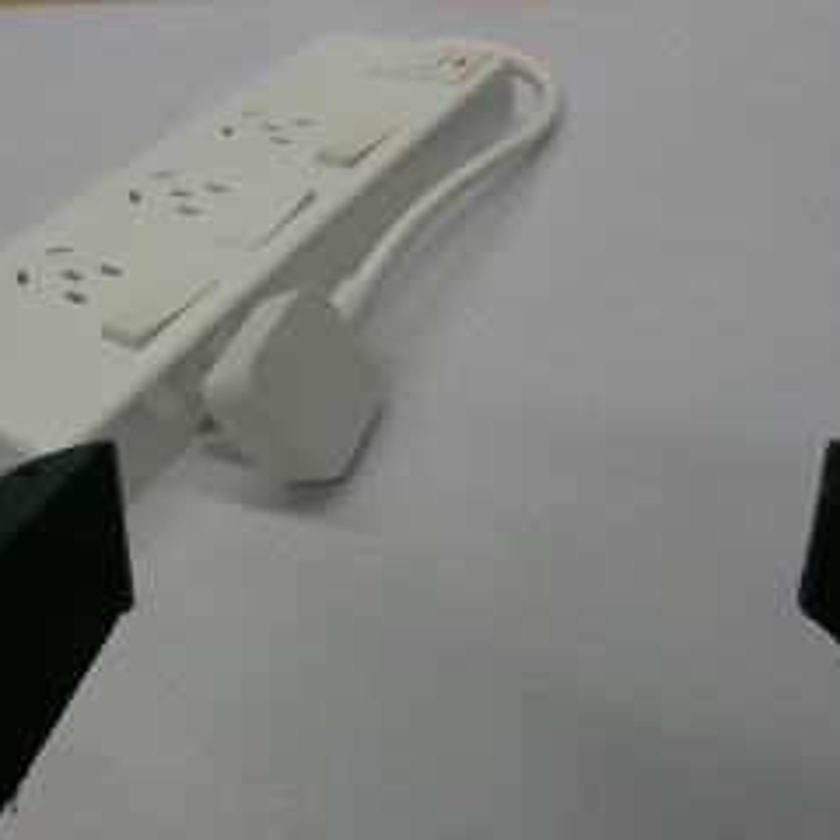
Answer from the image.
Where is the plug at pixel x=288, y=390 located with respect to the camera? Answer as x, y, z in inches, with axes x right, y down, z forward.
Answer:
(-0.9, -0.3, 6.4)
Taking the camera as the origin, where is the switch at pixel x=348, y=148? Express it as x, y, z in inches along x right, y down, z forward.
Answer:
(-0.5, -3.3, 9.1)
